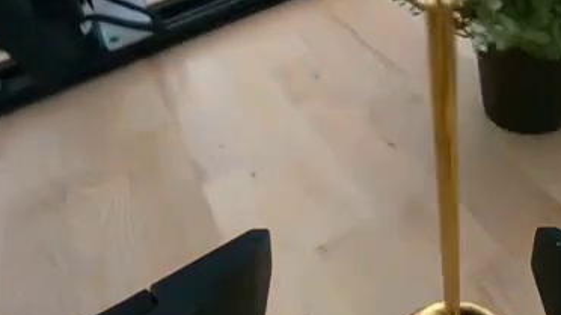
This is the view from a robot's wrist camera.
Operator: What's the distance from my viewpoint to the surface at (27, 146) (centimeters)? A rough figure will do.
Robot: About 46 cm from the camera.
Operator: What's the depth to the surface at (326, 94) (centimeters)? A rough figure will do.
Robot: Close to 40 cm.
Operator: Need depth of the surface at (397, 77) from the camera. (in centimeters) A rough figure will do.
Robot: The camera is 40 cm from the surface at (397, 77).
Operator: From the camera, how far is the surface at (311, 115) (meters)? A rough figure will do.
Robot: Its depth is about 0.39 m.
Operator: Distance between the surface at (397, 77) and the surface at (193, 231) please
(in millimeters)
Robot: Looks like 202 mm.
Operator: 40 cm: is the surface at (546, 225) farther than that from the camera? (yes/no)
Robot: No
